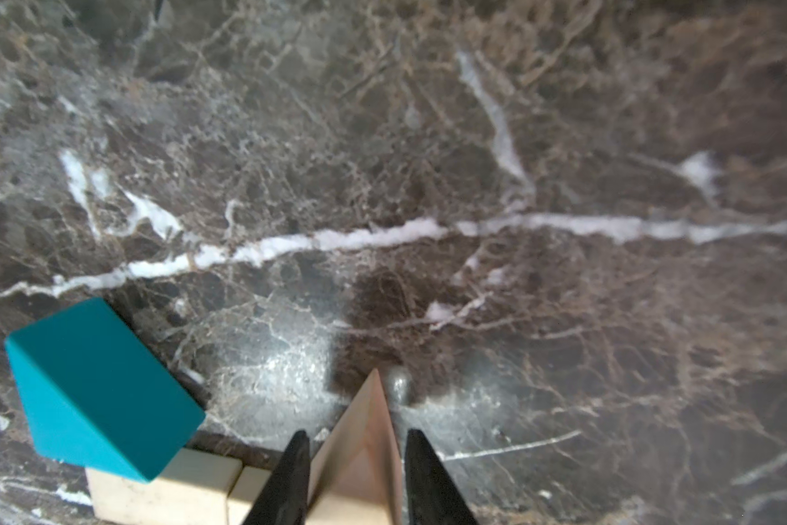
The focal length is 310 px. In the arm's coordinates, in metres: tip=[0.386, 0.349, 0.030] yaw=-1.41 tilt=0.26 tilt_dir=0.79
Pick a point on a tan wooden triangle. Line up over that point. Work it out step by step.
Tan wooden triangle: pixel (360, 488)
Where the gripper would land: (357, 449)
Gap right in the picture ≈ 0.002 m
Gap up in the picture ≈ 0.002 m
Picture right, in the arm's axes = (cos(yaw), sin(yaw)) = (cos(-1.41), sin(-1.41)) = (0.160, -0.987)
Picture up, in the arm's axes = (-sin(yaw), cos(yaw)) = (0.987, 0.160)
Move = gap right * picture right + gap up * picture up = 0.002 * (0.160, -0.987) + 0.002 * (0.987, 0.160) = (0.002, -0.002) m
Target = tip + move = (0.386, 0.349) + (0.002, -0.002) = (0.388, 0.347) m
Distance to move = sqrt(0.002^2 + (-0.002)^2) = 0.003 m
Lined up already (within 0.02 m)? 0.003 < 0.02, so yes
